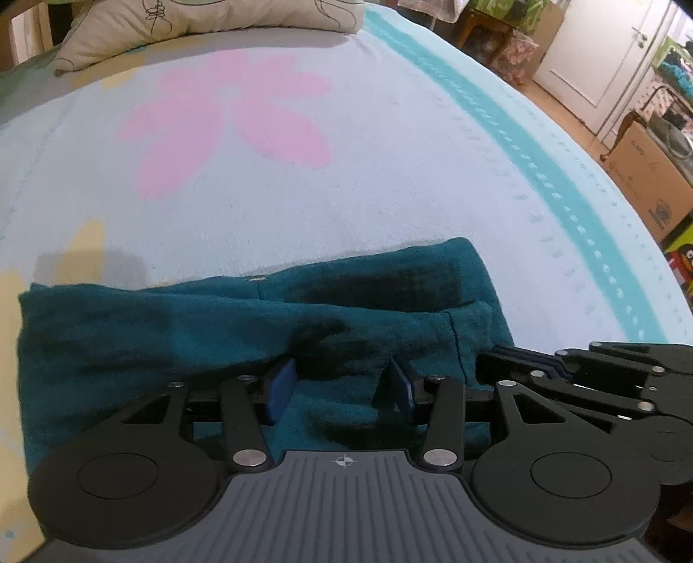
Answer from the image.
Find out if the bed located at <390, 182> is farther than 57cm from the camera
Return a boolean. false
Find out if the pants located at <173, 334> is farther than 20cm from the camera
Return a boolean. false
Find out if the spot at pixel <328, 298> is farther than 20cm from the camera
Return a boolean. false
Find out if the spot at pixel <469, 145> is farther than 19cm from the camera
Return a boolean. true
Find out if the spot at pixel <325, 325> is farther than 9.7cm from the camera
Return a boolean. true
